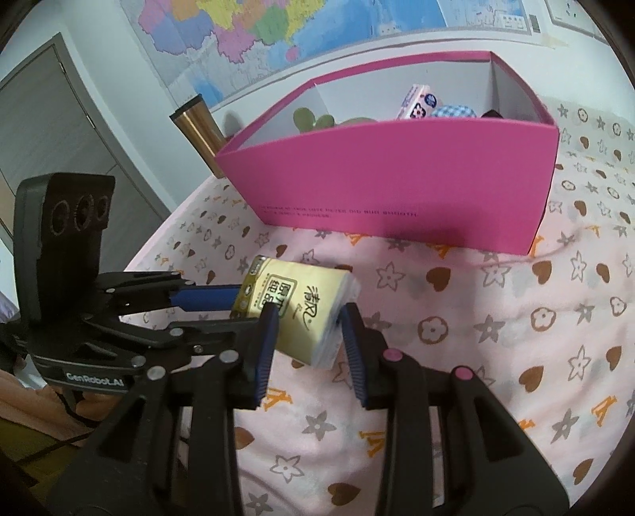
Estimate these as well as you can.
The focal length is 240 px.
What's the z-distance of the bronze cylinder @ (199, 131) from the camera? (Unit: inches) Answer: 17.1
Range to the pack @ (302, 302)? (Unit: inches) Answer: 4.9
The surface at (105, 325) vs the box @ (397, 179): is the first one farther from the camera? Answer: no
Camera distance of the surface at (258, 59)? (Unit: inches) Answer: 14.9
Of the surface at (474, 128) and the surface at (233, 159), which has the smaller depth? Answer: surface at (474, 128)
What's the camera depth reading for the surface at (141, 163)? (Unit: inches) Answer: 44.6
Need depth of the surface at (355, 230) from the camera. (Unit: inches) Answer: 8.6
